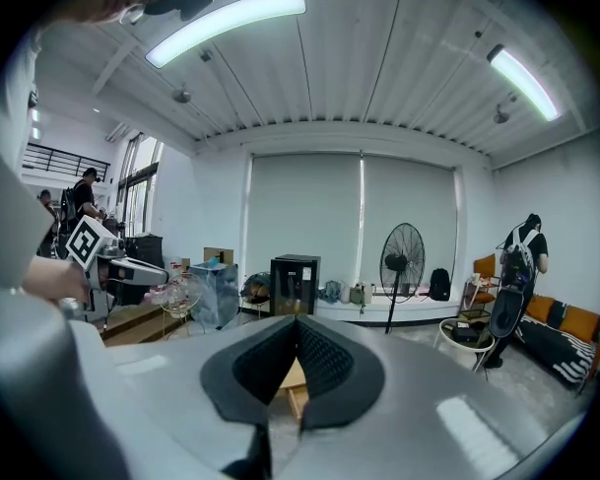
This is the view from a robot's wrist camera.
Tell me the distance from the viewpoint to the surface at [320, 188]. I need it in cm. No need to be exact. Roughly 212 cm
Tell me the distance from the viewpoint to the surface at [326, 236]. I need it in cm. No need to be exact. Roughly 214 cm
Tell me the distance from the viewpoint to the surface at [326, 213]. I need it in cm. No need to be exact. Roughly 212 cm
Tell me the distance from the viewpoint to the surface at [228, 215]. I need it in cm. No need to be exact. Roughly 216 cm
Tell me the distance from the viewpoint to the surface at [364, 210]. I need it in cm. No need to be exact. Roughly 205 cm
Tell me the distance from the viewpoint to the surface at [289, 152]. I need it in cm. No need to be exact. Roughly 215 cm
